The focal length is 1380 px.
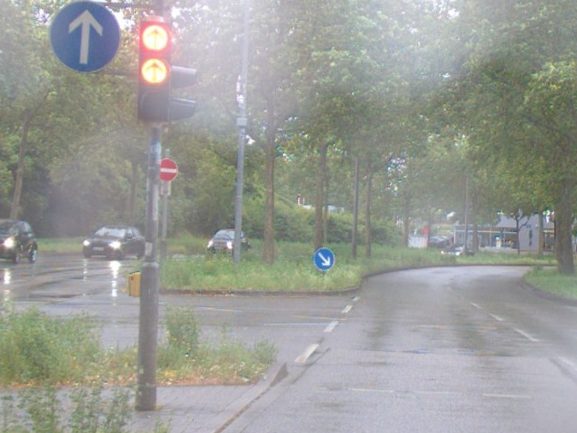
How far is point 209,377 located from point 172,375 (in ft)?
1.25

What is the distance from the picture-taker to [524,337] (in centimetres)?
2265

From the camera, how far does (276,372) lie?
14796mm

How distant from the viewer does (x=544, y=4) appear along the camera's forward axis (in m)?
42.9

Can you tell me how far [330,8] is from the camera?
45251 mm

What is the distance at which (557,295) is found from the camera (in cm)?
4297

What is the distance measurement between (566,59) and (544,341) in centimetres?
2216

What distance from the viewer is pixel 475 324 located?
25405 mm

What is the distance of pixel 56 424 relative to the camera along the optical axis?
8138mm

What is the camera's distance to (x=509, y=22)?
142 ft

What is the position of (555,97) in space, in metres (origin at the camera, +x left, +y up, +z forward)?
(-9.34, 4.01, 47.89)

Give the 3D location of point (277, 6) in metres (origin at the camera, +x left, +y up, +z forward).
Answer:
(0.31, 6.24, 43.63)

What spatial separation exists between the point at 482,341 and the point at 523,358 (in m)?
2.51

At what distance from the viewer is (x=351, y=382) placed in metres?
14.9

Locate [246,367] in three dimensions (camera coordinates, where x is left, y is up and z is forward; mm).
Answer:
(426, -1488, 14456)
